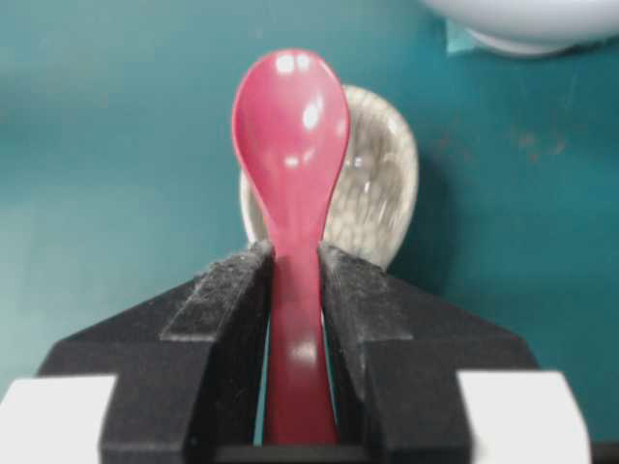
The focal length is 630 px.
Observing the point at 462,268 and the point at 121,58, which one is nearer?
the point at 462,268

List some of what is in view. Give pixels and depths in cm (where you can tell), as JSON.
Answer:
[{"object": "handle", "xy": [295, 330], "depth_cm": 15.2}, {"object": "scoop", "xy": [291, 120]}]

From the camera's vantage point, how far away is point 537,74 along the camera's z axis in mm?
265

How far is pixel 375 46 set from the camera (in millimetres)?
284

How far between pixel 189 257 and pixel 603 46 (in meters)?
0.195

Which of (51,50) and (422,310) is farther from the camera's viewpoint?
(51,50)

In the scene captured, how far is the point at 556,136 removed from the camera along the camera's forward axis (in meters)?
0.249

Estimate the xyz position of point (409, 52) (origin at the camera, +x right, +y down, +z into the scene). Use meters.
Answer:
(0.046, -0.084, 0.280)

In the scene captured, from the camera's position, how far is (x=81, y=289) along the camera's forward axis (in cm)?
24.1

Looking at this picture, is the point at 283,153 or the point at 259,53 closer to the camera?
the point at 283,153

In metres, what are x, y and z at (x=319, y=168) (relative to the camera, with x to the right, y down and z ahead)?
(0.004, -0.020, 0.175)

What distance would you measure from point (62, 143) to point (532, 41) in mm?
199

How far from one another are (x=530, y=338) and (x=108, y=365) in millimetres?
164

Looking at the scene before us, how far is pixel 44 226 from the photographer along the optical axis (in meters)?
0.258

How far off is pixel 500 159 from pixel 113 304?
159mm

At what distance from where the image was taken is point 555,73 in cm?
26.4

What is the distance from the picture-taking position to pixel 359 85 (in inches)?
10.81

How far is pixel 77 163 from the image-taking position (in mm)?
272
